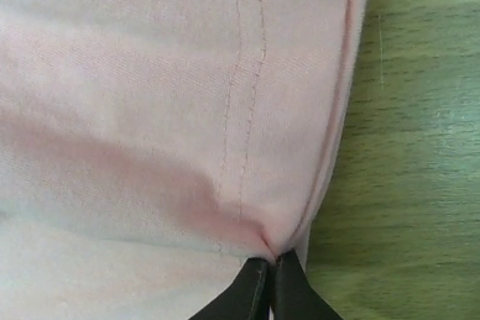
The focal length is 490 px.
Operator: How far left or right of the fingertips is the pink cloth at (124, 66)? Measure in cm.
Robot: left: 4.0
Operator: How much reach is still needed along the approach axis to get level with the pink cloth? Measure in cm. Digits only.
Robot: 3.0
